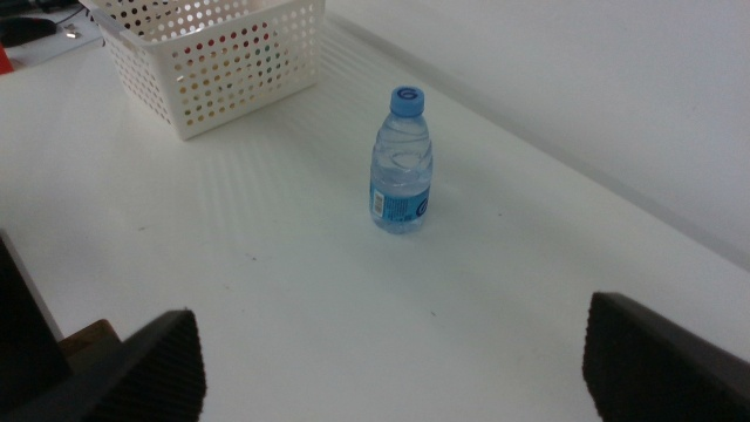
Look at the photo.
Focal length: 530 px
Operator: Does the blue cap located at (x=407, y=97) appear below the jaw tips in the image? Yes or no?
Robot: No.
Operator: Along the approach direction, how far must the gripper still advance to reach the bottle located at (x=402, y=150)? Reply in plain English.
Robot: 16 in from the fingertips.
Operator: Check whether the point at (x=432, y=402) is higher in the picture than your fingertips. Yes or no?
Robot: No.
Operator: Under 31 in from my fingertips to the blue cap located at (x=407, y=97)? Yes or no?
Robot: yes
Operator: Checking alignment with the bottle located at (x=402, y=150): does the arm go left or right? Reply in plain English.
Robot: Should be right.
